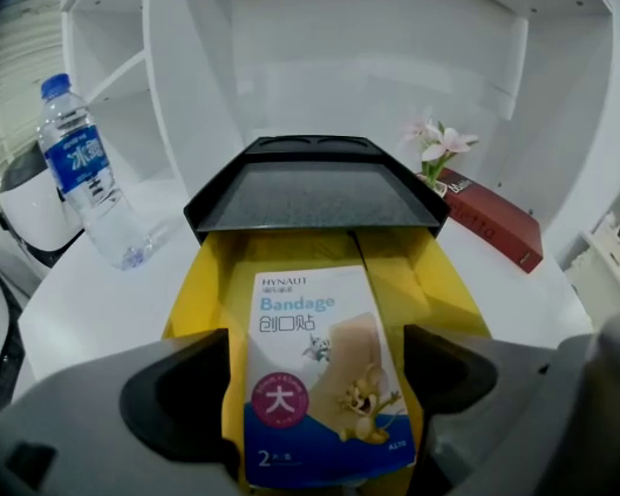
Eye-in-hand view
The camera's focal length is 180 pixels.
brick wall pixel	not in frame
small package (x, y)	(x=319, y=373)
